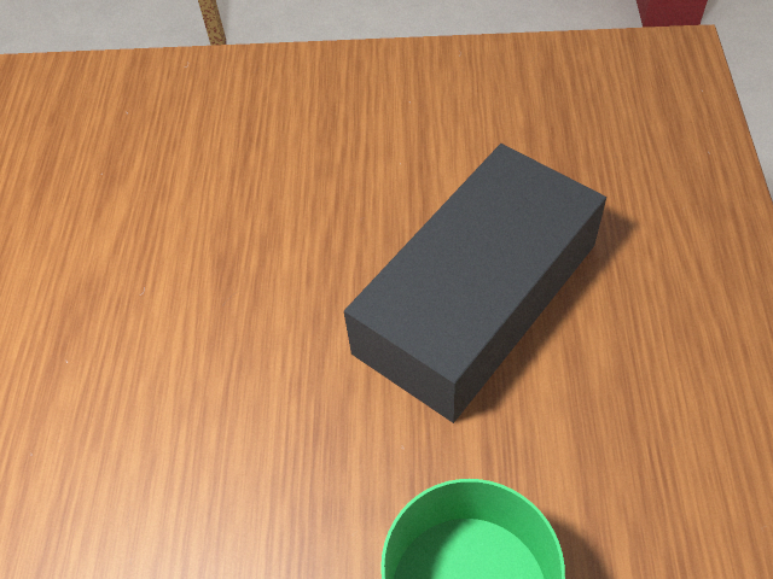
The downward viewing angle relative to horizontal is 56 degrees.
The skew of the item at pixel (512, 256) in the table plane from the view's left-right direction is 52 degrees.
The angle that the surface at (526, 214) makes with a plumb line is 90 degrees.
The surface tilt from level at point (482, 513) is 88 degrees.
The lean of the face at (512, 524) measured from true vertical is 2 degrees.
